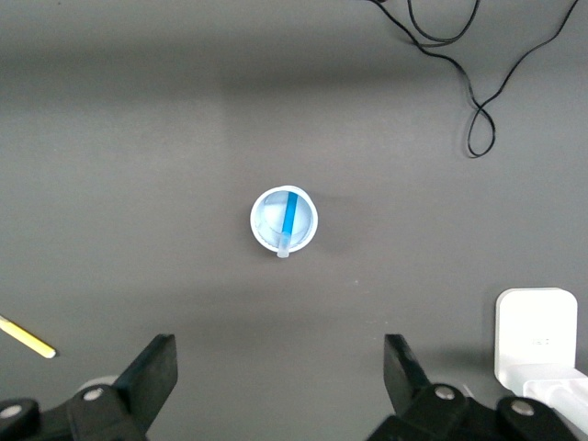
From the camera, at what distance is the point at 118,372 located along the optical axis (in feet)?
2.08

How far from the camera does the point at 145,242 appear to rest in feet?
1.97

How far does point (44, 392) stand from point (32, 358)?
68 mm

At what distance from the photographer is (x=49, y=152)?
0.59m

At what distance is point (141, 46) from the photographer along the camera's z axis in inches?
22.14

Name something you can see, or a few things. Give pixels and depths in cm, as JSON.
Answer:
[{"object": "blue cup", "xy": [266, 224], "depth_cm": 56.2}]

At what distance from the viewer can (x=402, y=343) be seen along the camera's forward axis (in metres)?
0.14

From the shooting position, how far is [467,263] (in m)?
0.58

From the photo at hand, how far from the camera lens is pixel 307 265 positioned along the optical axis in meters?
0.59

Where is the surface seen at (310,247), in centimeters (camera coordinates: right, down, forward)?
(2.4, 4.2, 58.7)

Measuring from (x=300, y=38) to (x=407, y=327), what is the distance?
0.50 meters

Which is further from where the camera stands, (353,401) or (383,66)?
(353,401)

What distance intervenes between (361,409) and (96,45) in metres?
0.75

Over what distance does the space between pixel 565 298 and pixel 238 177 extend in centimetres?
55.8

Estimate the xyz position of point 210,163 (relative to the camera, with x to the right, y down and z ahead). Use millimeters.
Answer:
(-139, -96, 579)

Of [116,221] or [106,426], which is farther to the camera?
[116,221]

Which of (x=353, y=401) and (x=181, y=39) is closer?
(x=181, y=39)

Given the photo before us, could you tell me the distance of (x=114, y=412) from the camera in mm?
98
